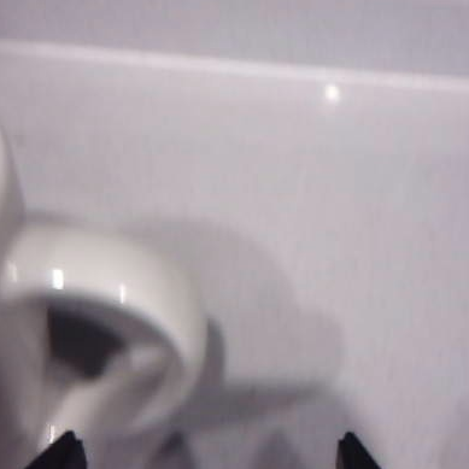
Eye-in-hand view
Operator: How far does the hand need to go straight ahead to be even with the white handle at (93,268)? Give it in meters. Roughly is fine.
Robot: 0.03
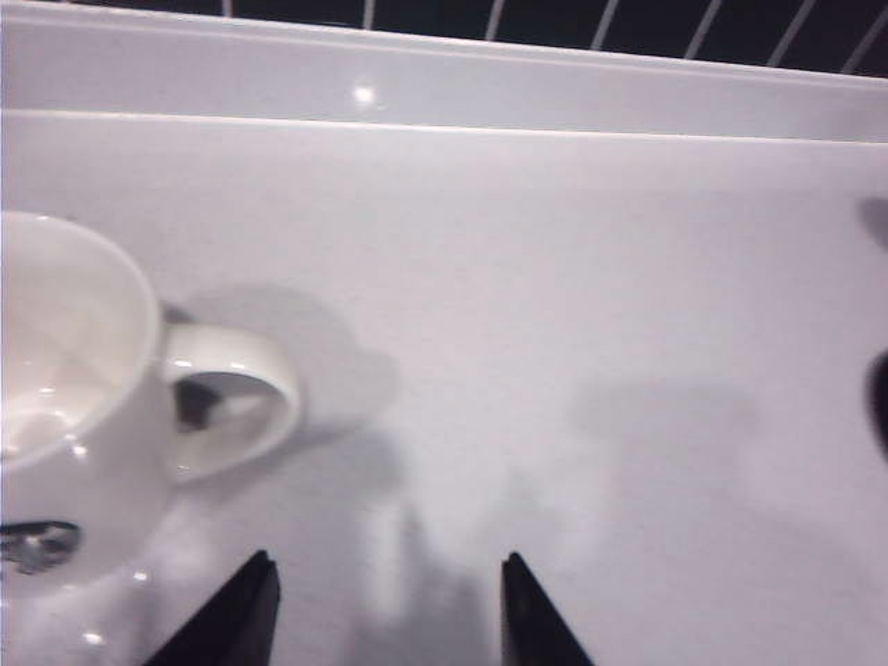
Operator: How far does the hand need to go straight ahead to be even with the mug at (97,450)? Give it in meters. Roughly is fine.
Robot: 0.05
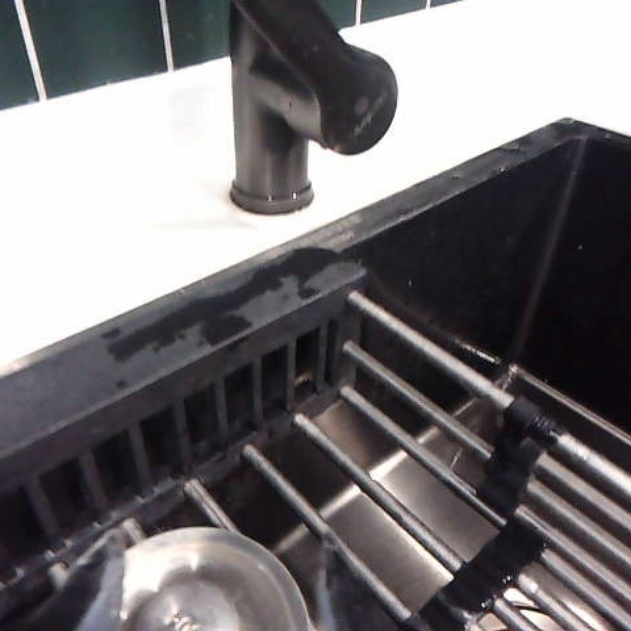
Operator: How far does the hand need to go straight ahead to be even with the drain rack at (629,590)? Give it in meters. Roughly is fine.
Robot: 0.08
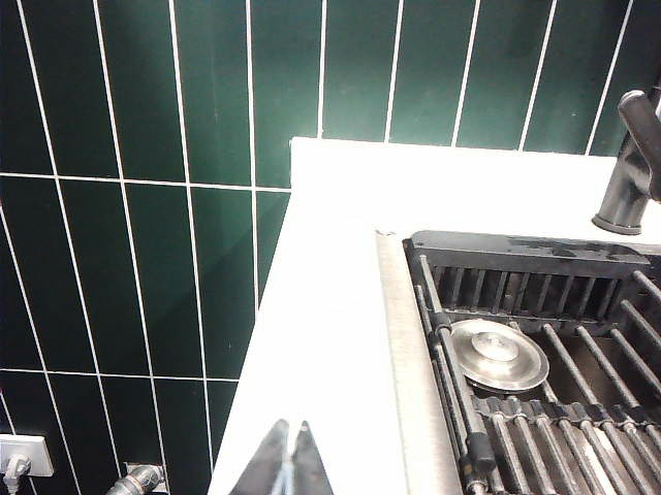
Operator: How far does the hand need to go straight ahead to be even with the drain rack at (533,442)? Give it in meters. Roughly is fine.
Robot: 0.15
